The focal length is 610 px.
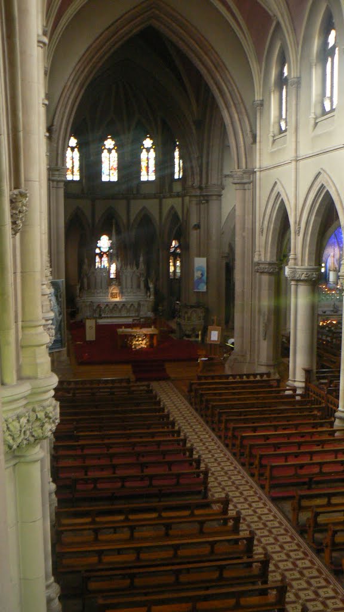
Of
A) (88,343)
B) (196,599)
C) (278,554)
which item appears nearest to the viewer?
(196,599)

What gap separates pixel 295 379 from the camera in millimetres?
20109

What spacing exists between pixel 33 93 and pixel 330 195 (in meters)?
13.5

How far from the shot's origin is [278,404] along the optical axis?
55.8 feet

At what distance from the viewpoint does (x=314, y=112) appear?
60.4 ft

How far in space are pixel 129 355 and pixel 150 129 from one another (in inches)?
767

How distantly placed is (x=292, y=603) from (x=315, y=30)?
15.9 m

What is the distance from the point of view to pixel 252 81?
23297mm

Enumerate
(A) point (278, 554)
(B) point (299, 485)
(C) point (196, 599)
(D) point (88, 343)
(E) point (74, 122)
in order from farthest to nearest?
(E) point (74, 122) > (D) point (88, 343) > (B) point (299, 485) > (A) point (278, 554) > (C) point (196, 599)

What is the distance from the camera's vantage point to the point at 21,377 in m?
6.19

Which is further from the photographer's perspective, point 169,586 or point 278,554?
point 278,554

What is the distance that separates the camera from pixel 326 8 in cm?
1747

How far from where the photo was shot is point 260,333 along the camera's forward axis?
2334 centimetres

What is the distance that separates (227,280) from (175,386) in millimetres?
15432

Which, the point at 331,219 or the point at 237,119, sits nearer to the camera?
the point at 237,119

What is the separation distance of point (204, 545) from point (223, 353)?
17500 mm

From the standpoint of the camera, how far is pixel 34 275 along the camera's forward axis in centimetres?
643

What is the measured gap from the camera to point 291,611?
27.4ft

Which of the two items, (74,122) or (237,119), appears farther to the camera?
(74,122)

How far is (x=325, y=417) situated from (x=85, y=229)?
91.7 feet

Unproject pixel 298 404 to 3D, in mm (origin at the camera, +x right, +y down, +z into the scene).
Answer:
(3526, 2759, 17156)

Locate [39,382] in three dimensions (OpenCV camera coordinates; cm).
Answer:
(-132, 76, 612)

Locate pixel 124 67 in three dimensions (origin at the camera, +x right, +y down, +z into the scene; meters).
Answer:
(-2.61, -13.13, 33.81)
